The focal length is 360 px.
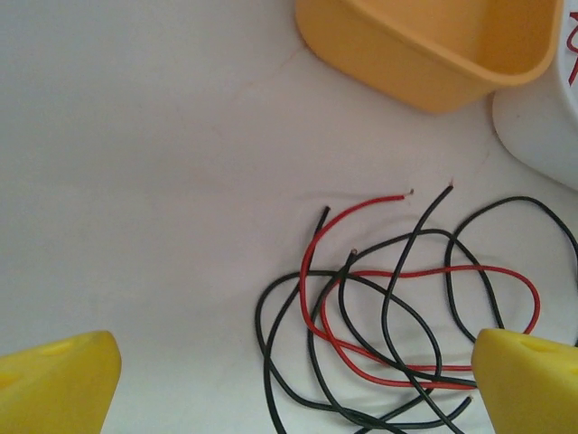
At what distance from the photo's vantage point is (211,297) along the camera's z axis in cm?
19.1

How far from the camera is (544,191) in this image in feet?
0.903

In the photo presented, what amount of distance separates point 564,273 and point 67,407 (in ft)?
1.043

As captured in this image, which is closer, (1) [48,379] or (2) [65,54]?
(1) [48,379]

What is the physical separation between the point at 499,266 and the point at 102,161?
0.264 m

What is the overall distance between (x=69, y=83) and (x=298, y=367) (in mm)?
200

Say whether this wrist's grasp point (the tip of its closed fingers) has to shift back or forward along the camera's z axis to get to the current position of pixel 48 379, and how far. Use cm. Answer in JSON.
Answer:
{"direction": "back", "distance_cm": 2.4}

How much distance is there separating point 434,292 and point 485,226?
2.59 inches

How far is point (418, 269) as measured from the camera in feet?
0.756

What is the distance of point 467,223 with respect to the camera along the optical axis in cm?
24.6

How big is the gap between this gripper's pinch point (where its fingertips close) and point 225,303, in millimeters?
107

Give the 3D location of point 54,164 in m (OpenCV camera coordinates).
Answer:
(-0.121, -0.027, 0.182)

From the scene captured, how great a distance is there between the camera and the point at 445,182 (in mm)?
250

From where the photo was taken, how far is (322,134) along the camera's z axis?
22.9cm

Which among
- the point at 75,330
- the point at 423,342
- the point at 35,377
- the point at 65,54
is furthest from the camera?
the point at 423,342

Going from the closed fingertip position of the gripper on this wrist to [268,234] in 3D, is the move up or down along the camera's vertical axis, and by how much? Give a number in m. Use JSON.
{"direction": "up", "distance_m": 0.024}

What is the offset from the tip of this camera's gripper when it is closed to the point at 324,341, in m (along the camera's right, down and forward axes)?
(0.019, 0.037, 0.111)

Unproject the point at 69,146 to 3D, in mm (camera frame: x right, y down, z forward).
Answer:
(-116, -37, 185)

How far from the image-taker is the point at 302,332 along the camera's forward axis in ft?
0.661

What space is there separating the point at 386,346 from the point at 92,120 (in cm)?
21.2

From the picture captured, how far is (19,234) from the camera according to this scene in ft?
0.563

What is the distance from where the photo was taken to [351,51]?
211 millimetres

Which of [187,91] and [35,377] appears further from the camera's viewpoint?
[187,91]

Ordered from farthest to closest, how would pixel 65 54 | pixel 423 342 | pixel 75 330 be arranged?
pixel 423 342 → pixel 65 54 → pixel 75 330

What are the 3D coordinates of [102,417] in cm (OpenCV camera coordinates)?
(-4.7, 5.0, 8.8)

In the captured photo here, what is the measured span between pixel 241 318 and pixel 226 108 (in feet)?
0.405

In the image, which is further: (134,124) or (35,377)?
(134,124)
